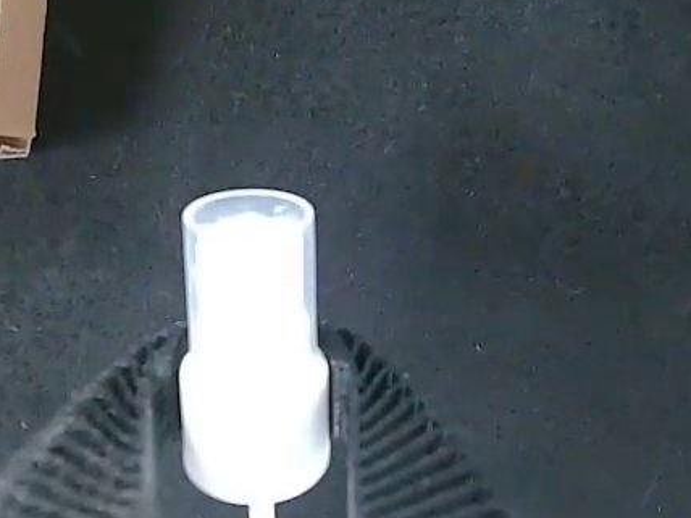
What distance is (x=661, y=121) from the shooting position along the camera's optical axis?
9.20 inches

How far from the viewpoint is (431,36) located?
221 millimetres

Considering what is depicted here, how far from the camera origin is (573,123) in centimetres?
23.0

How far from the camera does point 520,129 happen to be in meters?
0.228

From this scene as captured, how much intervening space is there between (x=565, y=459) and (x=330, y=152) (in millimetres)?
125

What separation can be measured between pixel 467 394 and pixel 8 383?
0.141 meters

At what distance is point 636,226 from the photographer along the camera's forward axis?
23.6cm

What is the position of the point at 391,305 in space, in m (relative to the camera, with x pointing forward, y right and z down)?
(0.226, 0.014, 0.014)

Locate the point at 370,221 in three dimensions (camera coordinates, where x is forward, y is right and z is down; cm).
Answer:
(22.3, 0.8, -1.1)

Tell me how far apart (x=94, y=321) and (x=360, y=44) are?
0.376ft

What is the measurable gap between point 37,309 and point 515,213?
5.80 inches

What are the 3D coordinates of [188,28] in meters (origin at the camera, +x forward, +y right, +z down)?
(0.211, -0.046, -0.067)

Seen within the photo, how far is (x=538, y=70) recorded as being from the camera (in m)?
0.227

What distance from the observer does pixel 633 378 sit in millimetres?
243

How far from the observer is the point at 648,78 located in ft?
0.760

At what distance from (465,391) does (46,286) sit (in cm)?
13.3

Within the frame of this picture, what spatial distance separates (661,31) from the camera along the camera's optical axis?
0.757ft
